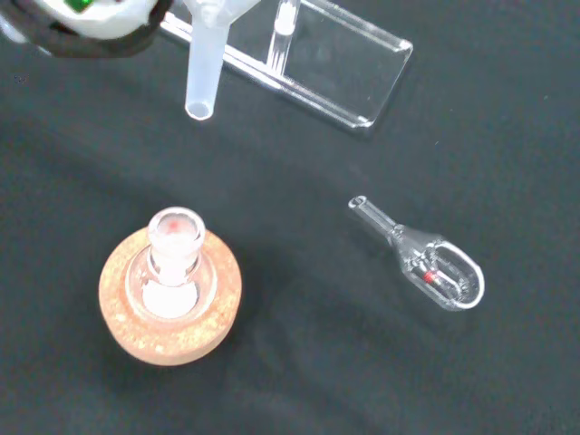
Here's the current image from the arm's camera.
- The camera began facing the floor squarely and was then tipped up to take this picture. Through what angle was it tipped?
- About 28 degrees.
